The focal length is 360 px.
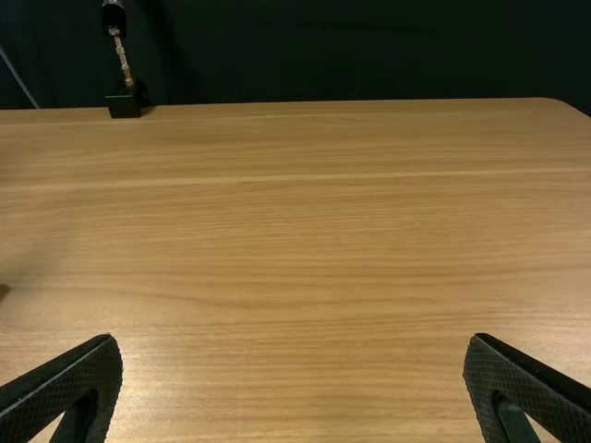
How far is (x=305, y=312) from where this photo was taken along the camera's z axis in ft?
0.880

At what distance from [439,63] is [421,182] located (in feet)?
1.103

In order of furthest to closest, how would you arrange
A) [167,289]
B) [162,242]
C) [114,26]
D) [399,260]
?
[114,26], [162,242], [399,260], [167,289]

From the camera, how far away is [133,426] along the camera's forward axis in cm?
20.7

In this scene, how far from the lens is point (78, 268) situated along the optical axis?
1.006 ft

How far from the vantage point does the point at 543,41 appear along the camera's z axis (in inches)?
23.36

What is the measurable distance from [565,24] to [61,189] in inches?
30.77

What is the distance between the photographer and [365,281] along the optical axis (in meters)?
0.291

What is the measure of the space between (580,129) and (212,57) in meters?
0.589

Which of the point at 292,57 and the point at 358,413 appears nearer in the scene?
the point at 358,413

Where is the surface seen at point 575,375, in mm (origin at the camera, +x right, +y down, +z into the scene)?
(184, 98, 229)

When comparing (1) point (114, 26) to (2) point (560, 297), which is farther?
(1) point (114, 26)

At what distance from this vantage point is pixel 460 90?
646mm

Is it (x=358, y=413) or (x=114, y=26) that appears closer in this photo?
(x=358, y=413)

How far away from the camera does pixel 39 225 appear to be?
35.2 cm

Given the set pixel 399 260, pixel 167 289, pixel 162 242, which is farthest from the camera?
pixel 162 242

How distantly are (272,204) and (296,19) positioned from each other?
385 millimetres

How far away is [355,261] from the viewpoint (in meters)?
0.309

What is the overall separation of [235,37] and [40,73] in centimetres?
34.8

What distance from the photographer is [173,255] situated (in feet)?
1.041

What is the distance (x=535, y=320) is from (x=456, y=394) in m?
0.094

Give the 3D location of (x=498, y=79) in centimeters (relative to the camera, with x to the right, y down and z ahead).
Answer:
(37.1, -25.6, 63.2)

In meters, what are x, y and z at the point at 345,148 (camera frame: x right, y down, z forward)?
(0.073, -0.098, 0.469)
